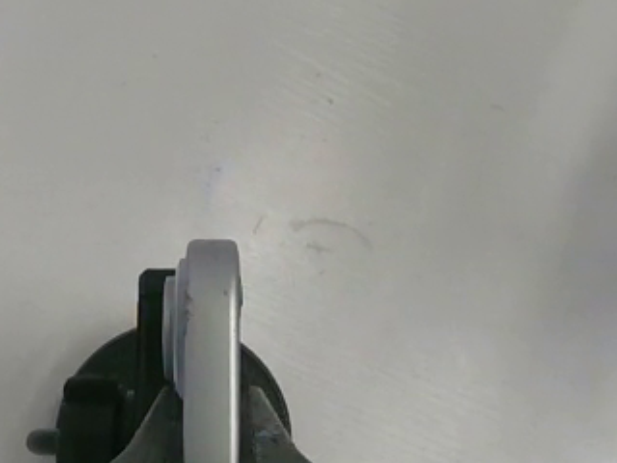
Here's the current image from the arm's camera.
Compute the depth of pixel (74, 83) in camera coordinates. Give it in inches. 16.0 in
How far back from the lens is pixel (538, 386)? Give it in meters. 0.438 m
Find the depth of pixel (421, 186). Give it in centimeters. 44.7 cm
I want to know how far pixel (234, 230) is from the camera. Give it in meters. 0.411 m
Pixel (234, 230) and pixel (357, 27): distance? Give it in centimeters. 14.3 cm
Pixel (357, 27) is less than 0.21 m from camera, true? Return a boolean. false
